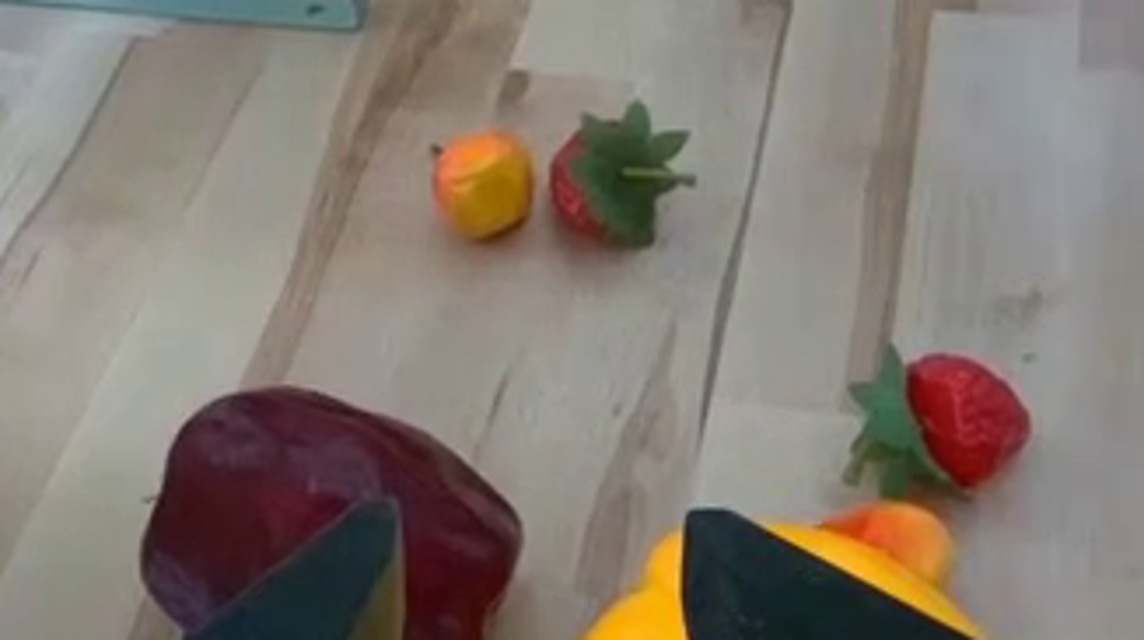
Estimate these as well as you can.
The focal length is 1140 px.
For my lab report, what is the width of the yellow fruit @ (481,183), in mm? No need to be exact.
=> 28 millimetres
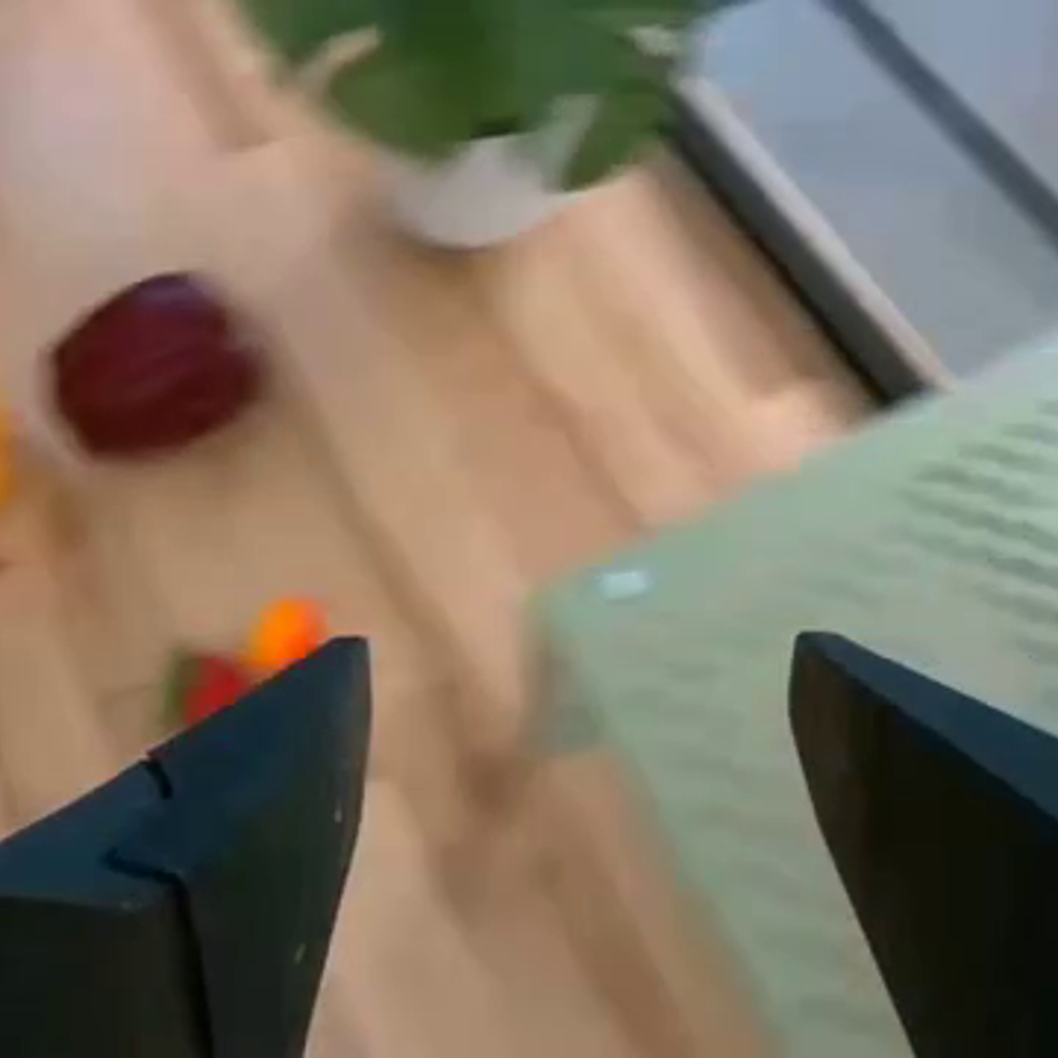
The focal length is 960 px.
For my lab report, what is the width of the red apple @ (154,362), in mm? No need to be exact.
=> 77 millimetres
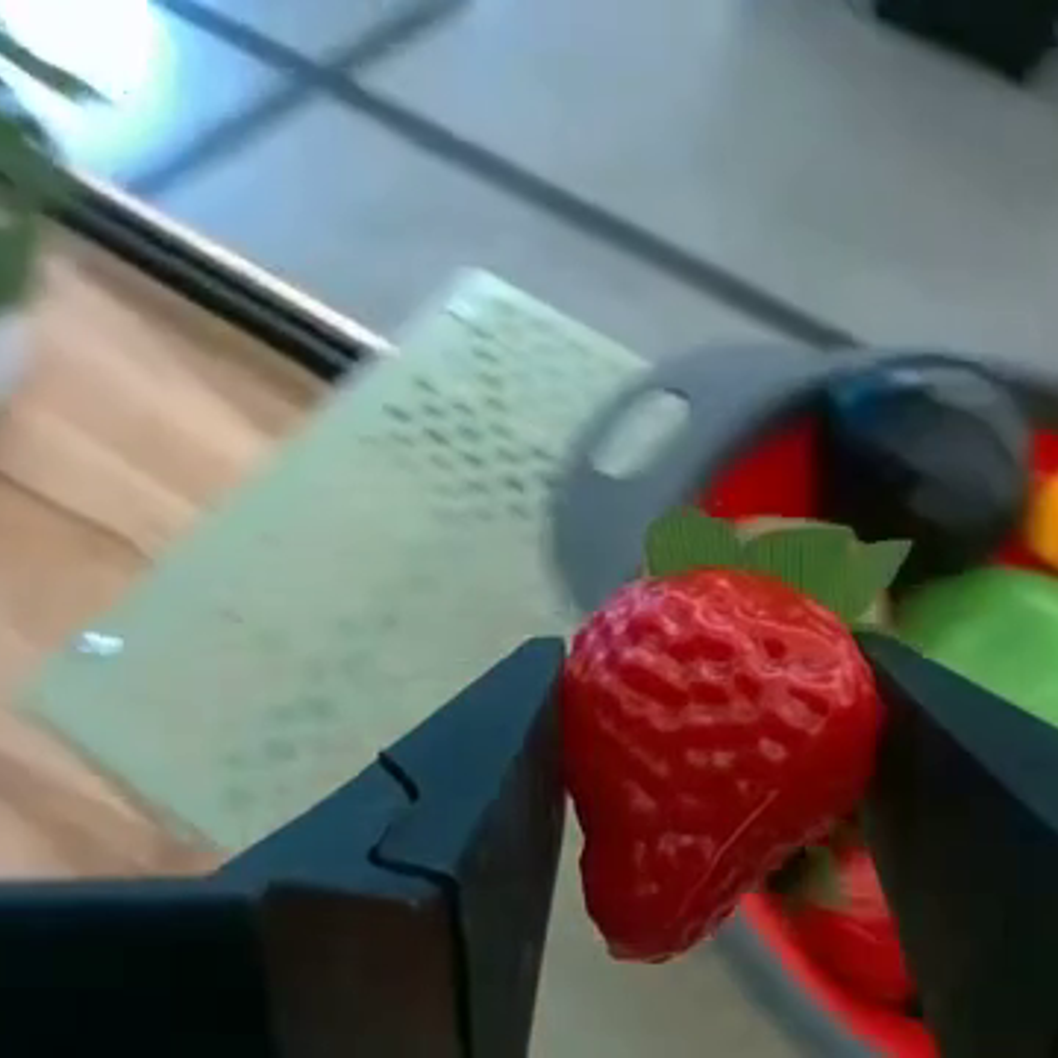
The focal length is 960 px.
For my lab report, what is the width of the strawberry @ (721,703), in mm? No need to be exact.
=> 31 millimetres
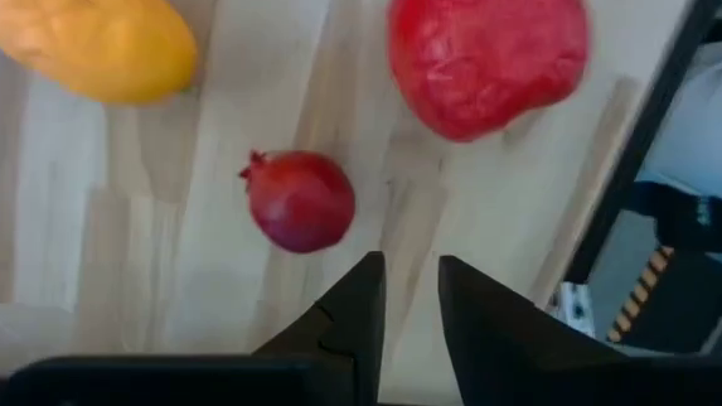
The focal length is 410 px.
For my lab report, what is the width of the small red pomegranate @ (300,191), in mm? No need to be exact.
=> 45 millimetres
